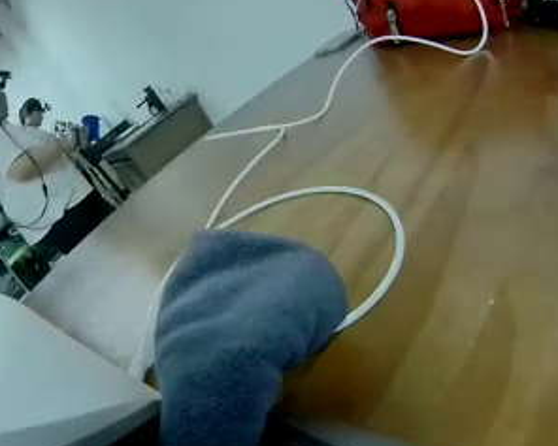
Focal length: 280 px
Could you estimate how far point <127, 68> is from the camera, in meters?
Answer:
~1.584 meters.
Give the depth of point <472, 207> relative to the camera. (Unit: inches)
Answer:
~5.7 inches.
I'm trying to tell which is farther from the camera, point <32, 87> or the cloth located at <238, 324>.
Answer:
Point <32, 87>.
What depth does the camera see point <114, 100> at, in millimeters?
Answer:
~1992 millimeters.
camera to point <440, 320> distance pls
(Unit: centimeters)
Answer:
~10.8 centimeters.
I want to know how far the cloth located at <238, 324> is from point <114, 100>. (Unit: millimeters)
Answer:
~2513 millimeters.
